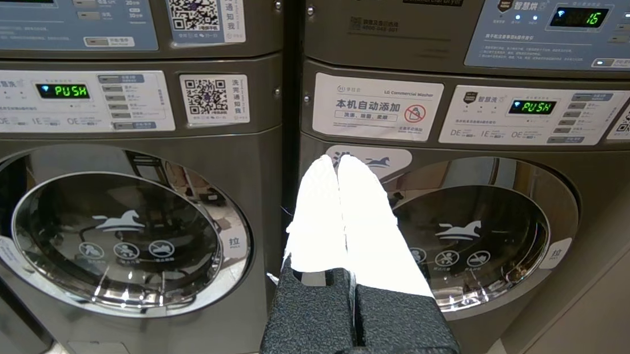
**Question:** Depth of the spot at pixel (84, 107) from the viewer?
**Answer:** around 562 mm

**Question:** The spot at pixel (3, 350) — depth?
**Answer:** around 1069 mm

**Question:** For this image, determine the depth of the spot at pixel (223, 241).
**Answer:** around 817 mm

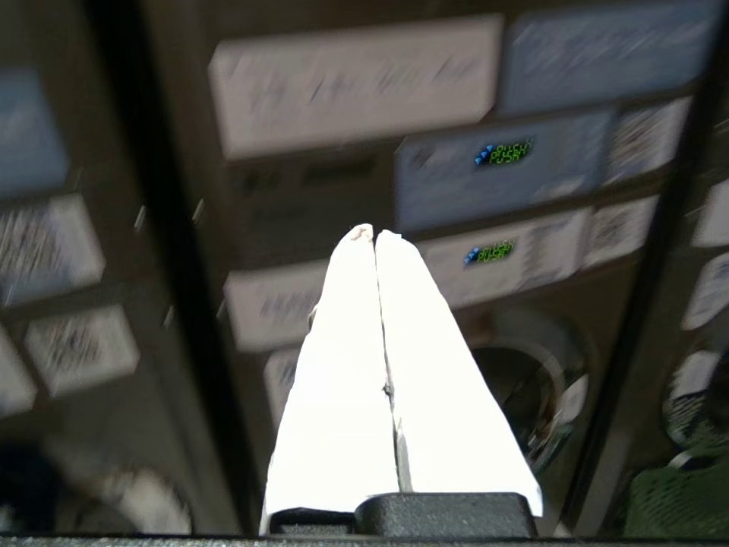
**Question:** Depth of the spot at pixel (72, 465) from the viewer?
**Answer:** around 675 mm

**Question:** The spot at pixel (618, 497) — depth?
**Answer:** around 1211 mm

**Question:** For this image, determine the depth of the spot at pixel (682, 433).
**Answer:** around 1080 mm

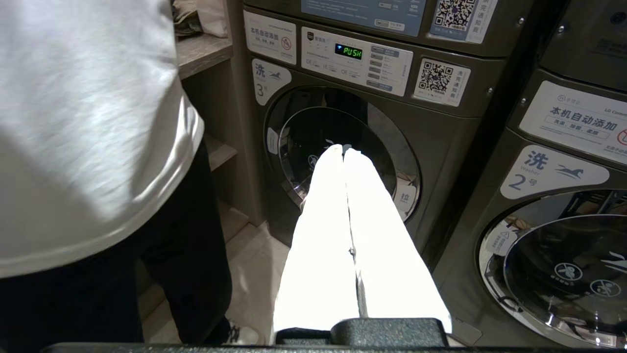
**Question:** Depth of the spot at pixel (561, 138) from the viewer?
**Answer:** around 622 mm

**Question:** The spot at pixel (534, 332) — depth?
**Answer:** around 942 mm

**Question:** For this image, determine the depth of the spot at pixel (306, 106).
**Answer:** around 953 mm

